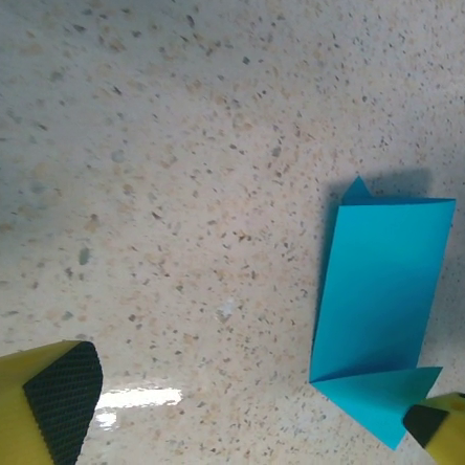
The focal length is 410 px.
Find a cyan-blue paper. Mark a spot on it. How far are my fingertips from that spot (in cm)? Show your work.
Where the fingertips would meet: at (293, 362), depth: about 9.3 cm
Cyan-blue paper: at (389, 240), depth: about 22.7 cm
Ahead = object depth - fingertip depth = 22.7 - 9.3 = 13.4 cm
Right of the fingertips: about 5.5 cm
Down from the fingertips: about -1.9 cm
Total distance = sqrt(ahead^2 + right^2 + down^2) = sqrt(13.4^2 + 5.5^2 + (-1.9)^2) = 14.6 cm
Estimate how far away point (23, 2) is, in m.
0.11
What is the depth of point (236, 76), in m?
0.16
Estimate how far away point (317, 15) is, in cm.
17.7
